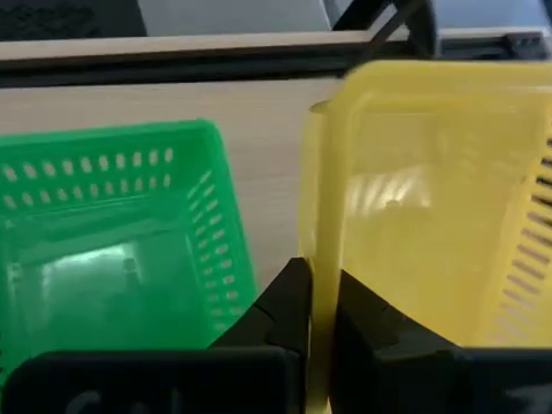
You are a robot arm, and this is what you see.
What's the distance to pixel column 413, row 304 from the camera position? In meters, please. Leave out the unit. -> 0.154
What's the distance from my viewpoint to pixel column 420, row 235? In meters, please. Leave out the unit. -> 0.146
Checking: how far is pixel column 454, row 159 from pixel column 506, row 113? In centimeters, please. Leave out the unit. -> 2.4
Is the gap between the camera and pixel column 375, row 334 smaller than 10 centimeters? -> Yes.
